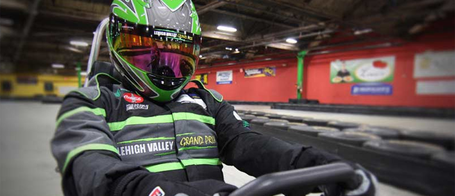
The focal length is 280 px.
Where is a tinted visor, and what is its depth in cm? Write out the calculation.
Position in the image: (155, 48)
Endpoints: (110, 33), (197, 62)
Size in pixels = √((197 − 110)² + (62 − 33)²) = 92 px
Physical size ≈ 24.0 cm
Distance = focal length × physical size ÷ size in pixels = 280 × 24.0 ÷ 92 = 73.0 cm
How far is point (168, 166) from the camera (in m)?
0.70
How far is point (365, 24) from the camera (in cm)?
41.2
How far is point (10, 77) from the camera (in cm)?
49.8
